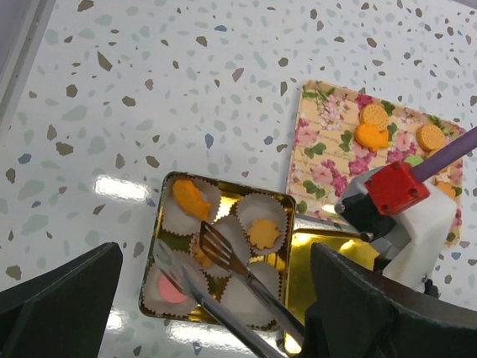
- Which one's nearer to the gripper jaws — the gold tin at 233,192 or the orange fish-shaped cookie at 368,135?
- the gold tin
- How far ahead along the tool axis is the floral tray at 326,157 from the TCP? Measure in cm.
- 29.2 centimetres
- Right or left: which way to slide the gripper toward the floral tray?
- right
